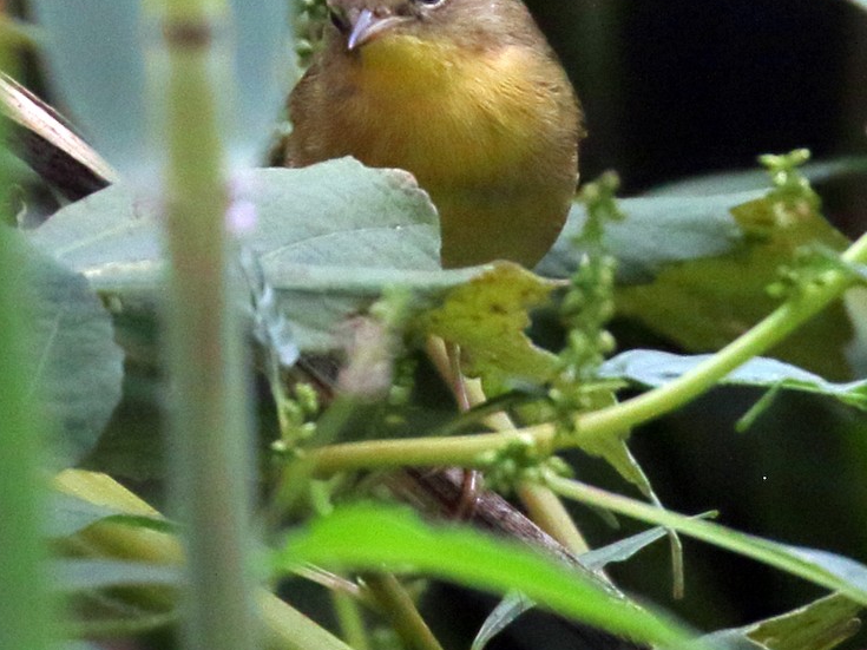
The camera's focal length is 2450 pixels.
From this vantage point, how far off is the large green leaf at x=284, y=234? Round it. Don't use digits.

Forty centimetres.

